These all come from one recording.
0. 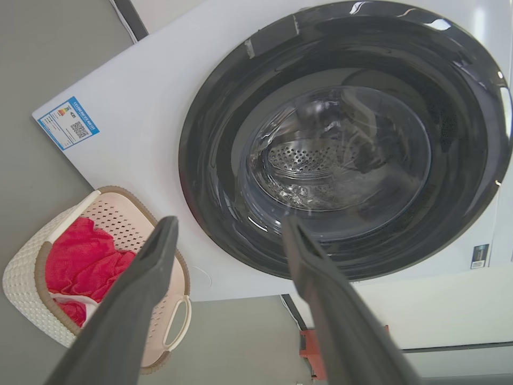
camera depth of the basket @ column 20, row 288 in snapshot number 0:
0.332 m
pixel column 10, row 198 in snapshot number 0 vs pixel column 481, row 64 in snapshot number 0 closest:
pixel column 481, row 64 in snapshot number 0
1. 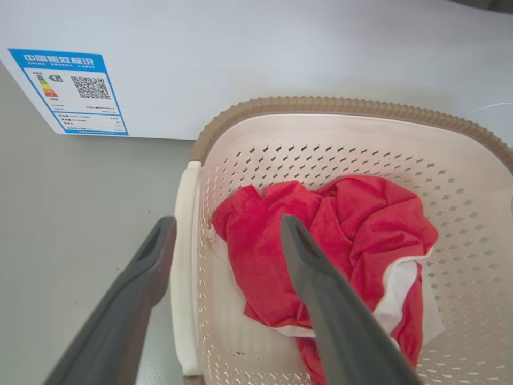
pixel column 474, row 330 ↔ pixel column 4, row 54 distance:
0.473 m
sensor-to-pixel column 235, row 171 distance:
0.254 m
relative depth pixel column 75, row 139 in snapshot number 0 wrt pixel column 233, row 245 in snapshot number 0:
-0.124 m
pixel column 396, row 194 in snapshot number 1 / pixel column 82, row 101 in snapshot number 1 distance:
0.307 m
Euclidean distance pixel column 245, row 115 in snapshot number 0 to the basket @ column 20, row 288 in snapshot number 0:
0.426 m
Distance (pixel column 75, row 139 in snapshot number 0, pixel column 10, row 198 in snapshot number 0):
0.147 m
